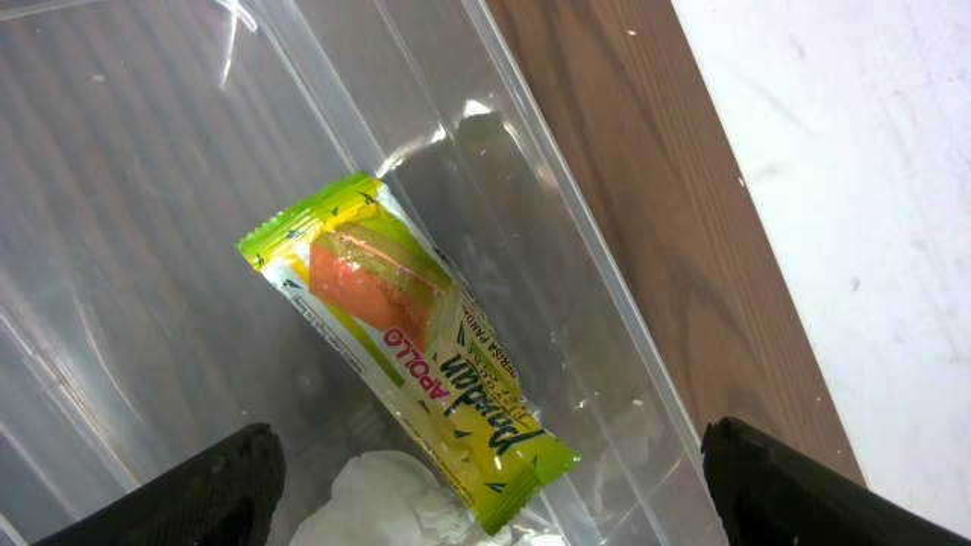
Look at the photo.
Prompt: left shift needed to align gripper with the tub located at <607, 320>? Answer yes or no.
Response: no

Prompt: How far in the gripper's pointing direction does the tub located at <607, 320> lie beyond the fingertips? In centimeters, please. Leave out the unit.
Response: 15.6

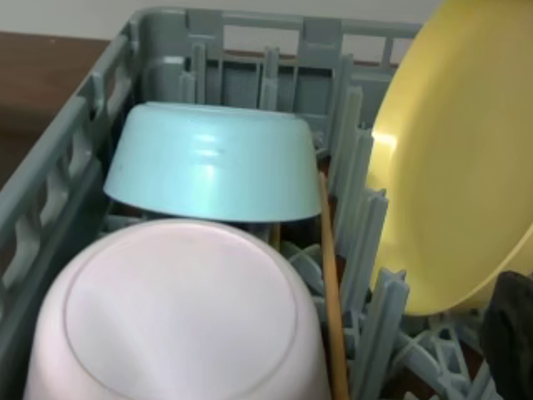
Prompt: left shift needed to align gripper with the white bowl located at <180, 329>? Answer yes or no.
Response: yes

Prompt: How far in the gripper's pointing direction does the white bowl located at <180, 329> lie beyond the fingertips? In centimeters, please. Leave out the unit.
Response: 6.3

